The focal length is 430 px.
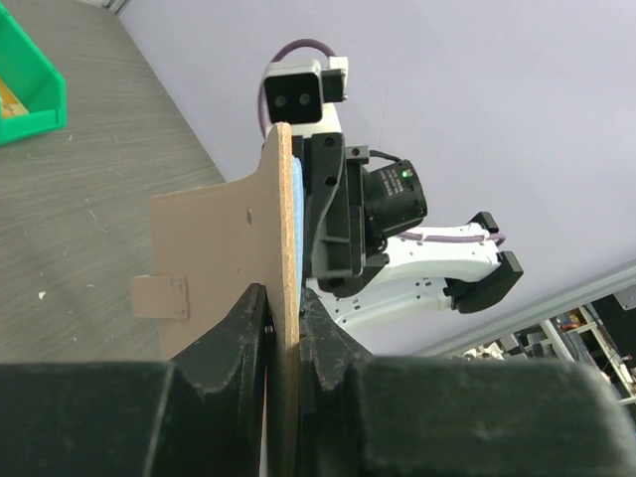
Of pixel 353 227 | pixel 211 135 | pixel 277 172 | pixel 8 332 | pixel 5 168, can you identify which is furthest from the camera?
pixel 211 135

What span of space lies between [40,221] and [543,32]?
0.817 metres

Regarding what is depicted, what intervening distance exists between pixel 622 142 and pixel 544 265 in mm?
240

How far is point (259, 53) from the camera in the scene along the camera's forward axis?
859 millimetres

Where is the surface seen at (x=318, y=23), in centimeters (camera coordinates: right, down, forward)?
(-0.1, -40.9, 81.8)

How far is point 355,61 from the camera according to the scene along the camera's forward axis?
820 millimetres

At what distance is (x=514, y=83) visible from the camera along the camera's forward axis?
0.763m

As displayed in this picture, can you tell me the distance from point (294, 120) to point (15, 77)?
1.581ft

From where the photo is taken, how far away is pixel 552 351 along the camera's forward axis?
969mm

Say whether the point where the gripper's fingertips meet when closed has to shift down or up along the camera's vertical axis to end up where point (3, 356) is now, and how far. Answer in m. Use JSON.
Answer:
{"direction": "down", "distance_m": 0.100}

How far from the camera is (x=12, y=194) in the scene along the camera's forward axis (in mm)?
497

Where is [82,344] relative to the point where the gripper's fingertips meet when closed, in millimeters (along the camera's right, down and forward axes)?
(-261, 105, 330)

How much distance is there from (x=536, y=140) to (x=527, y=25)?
19.0 cm

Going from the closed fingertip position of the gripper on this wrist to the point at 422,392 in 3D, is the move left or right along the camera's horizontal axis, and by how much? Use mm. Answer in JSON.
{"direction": "right", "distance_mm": 22}

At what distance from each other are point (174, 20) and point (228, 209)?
2.960ft

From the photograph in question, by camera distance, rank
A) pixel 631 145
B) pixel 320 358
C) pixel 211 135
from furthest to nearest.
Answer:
pixel 211 135 → pixel 631 145 → pixel 320 358

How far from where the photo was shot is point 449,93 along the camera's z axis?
79.3 cm

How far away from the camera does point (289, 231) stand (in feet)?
0.380

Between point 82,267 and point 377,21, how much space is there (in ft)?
2.138

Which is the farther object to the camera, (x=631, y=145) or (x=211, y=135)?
(x=211, y=135)

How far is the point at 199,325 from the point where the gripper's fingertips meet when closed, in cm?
4.8

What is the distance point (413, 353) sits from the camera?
94.1 centimetres

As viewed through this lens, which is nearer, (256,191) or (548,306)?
(256,191)

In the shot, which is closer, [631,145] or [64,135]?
[64,135]

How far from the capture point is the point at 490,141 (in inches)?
31.36

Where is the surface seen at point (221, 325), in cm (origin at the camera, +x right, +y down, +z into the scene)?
(-2.3, 2.1, 10.2)

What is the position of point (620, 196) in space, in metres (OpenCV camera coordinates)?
(0.513, -0.072, 0.767)
